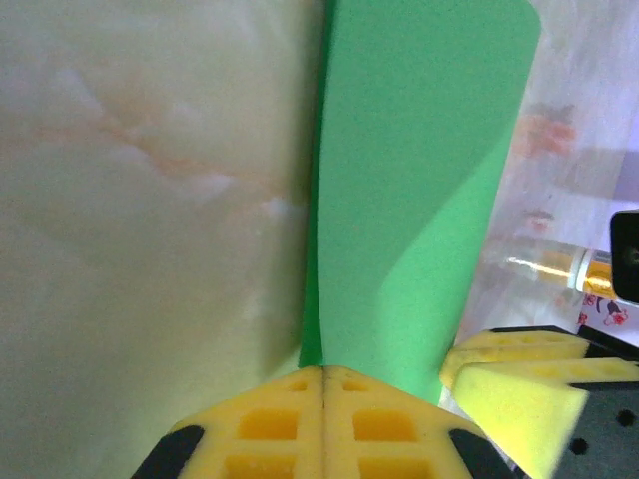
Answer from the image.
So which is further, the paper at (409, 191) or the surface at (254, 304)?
the paper at (409, 191)

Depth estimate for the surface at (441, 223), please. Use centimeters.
approx. 13.8 cm

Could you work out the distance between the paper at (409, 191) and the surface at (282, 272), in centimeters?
approx. 5.1 cm

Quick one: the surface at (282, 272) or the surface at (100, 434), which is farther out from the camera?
the surface at (282, 272)

